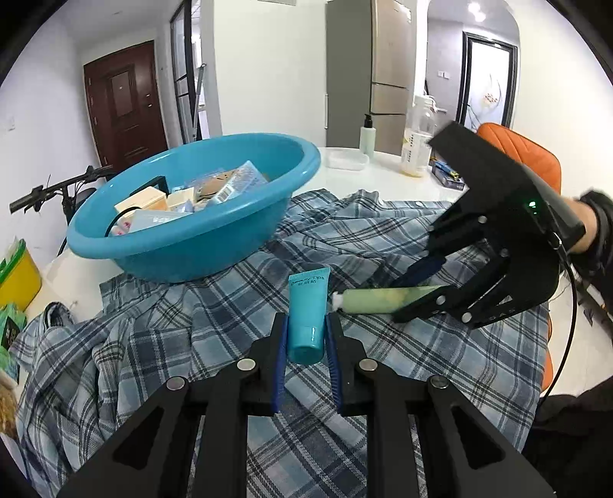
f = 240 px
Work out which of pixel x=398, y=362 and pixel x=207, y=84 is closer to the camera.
pixel x=398, y=362
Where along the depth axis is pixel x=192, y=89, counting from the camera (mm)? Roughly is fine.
1688
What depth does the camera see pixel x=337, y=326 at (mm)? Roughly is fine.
108
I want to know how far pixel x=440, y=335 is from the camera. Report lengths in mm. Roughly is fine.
180
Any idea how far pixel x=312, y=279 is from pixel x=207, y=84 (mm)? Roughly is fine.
1731
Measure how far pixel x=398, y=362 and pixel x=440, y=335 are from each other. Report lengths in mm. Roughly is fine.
50
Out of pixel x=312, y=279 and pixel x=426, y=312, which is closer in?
pixel x=312, y=279
